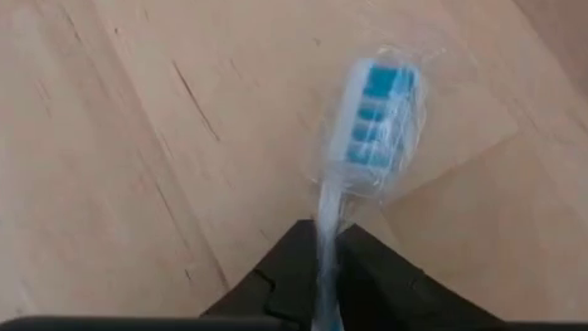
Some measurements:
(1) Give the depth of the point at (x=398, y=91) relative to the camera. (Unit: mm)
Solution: From the viewpoint of this photo, the point at (x=398, y=91) is 103 millimeters away.
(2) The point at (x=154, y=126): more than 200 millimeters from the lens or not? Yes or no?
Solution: No.
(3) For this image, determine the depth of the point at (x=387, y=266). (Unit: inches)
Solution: From the lens, the point at (x=387, y=266) is about 3.0 inches away.
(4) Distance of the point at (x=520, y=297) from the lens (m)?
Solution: Along the camera's viewing axis, the point at (x=520, y=297) is 0.104 meters out.
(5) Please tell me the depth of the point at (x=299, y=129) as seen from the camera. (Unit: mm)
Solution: From the lens, the point at (x=299, y=129) is about 112 millimeters away.
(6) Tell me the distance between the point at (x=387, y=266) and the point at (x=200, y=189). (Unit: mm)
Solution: Measured in 3D, the distance from the point at (x=387, y=266) to the point at (x=200, y=189) is 55 millimeters.
